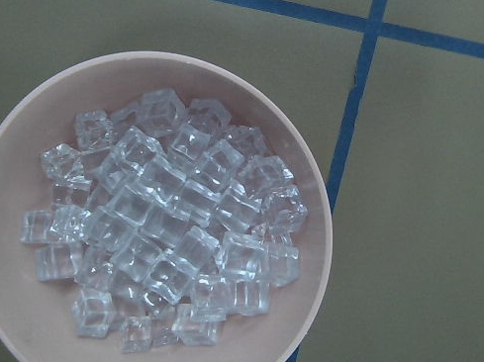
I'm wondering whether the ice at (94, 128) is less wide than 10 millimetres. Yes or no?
no
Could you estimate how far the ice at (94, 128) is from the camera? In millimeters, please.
about 296 millimetres
